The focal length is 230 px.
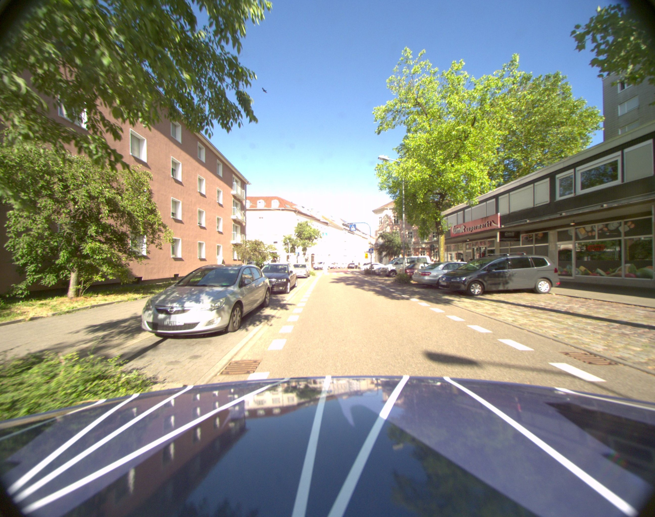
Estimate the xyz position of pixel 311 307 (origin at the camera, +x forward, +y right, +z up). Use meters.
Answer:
(8.27, -0.64, -1.69)

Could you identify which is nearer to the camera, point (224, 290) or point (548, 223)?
point (224, 290)

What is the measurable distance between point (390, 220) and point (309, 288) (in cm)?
3575

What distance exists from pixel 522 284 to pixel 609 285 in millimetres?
5943

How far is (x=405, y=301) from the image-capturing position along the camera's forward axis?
30.9 feet

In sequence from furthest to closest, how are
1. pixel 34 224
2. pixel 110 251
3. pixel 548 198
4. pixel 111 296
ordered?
pixel 548 198 > pixel 111 296 > pixel 110 251 > pixel 34 224

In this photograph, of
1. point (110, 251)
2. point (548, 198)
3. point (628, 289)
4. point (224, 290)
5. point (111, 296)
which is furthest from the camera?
point (548, 198)

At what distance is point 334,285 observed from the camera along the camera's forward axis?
15.5 meters

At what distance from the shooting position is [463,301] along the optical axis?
30.5ft

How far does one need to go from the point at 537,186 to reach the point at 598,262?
599cm

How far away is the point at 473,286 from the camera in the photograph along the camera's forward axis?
9660 millimetres

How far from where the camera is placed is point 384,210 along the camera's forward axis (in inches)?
1806

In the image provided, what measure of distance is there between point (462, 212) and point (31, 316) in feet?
94.9

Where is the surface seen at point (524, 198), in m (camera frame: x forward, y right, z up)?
(16.28, 13.85, 4.47)

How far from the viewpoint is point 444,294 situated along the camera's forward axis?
447 inches

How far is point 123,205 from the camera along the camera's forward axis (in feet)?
28.5

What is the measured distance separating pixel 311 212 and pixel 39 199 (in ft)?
170

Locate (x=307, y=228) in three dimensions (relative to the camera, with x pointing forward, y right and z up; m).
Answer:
(26.75, -2.50, 3.83)

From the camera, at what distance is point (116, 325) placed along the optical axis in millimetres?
5935

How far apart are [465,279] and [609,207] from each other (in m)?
8.86

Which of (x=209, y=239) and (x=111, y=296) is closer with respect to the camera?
(x=111, y=296)

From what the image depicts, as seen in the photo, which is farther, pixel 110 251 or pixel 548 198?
pixel 548 198

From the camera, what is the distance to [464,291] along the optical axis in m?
9.70
